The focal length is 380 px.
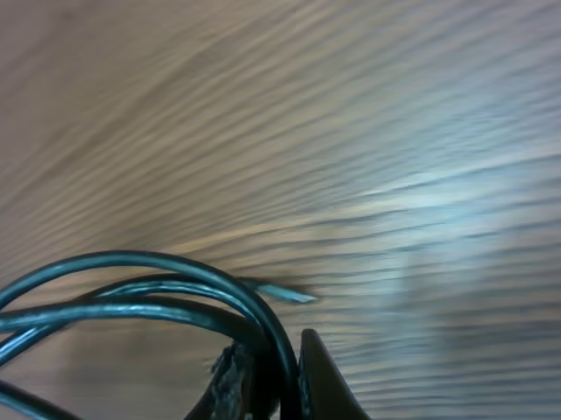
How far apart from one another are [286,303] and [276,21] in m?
0.161

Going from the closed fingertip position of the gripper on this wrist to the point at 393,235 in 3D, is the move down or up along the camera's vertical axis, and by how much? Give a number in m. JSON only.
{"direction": "up", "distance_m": 0.022}

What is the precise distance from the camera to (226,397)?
0.203 ft

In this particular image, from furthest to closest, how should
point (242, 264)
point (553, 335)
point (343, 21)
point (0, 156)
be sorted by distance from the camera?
1. point (0, 156)
2. point (242, 264)
3. point (343, 21)
4. point (553, 335)

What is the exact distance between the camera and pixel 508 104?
0.159 meters

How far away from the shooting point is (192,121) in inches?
9.75

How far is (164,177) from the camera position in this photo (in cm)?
25.9

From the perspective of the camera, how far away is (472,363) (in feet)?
0.534

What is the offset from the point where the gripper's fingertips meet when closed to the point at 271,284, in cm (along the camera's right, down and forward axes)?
(-0.8, 0.7, 11.9)

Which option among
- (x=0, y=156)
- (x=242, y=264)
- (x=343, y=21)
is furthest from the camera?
(x=0, y=156)

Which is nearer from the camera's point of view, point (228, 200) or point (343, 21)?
point (343, 21)

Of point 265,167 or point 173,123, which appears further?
point 173,123

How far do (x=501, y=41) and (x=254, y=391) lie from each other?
0.174 metres

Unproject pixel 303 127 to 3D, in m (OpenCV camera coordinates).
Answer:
(0.013, -0.045, 0.208)

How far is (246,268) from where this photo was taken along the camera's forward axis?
0.223 m

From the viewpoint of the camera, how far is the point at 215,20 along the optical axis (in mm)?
241

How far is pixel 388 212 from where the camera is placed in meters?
0.183

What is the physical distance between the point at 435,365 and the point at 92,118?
29.0cm

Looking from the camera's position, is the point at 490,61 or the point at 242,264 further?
the point at 242,264

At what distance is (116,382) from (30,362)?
0.110 m

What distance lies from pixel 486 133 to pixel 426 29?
5.8cm

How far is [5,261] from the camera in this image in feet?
1.168

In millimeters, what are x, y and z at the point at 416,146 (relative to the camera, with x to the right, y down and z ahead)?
(65, -30, 177)

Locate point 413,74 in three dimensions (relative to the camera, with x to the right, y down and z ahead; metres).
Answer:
(0.064, -0.065, 0.179)

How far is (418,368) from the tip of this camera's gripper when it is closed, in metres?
0.108

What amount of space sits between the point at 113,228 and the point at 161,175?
6.0 centimetres

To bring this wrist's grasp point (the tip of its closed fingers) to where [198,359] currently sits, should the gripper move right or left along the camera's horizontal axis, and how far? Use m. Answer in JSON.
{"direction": "left", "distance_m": 0.054}
